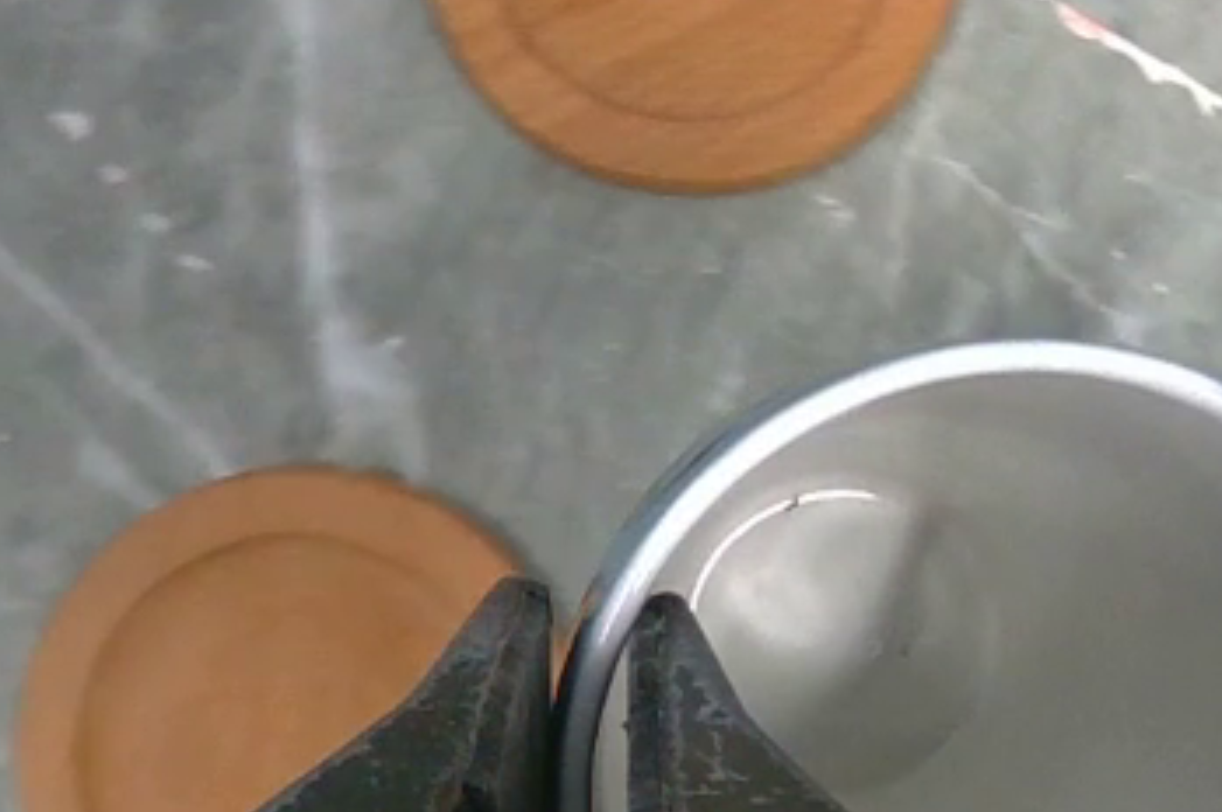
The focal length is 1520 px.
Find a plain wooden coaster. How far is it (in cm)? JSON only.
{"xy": [215, 652], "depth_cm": 24.2}
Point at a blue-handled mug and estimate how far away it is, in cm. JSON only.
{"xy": [1073, 670], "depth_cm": 17.6}
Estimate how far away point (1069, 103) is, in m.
0.257
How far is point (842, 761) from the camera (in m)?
0.187
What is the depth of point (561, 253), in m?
0.252
